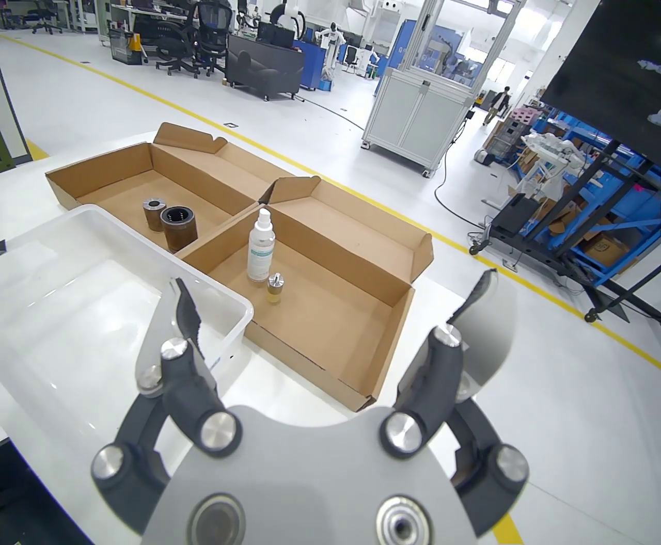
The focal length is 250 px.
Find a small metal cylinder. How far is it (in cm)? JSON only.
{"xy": [151, 212], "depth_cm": 42.8}
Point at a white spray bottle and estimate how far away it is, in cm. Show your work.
Location: (259, 247)
Edges: (248, 242), (274, 247)
Span in pixels = √((274 - 248)² + (247 - 242)²) = 26 px
Actual span ≈ 4.0 cm
Distance from the camera = focal length × actual span / span in pixels = 250 × 4.0 / 26 = 38.5 cm
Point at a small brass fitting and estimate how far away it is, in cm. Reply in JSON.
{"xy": [273, 290], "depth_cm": 39.5}
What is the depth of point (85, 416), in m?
0.257
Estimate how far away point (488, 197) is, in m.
2.696
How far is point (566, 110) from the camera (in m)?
1.583
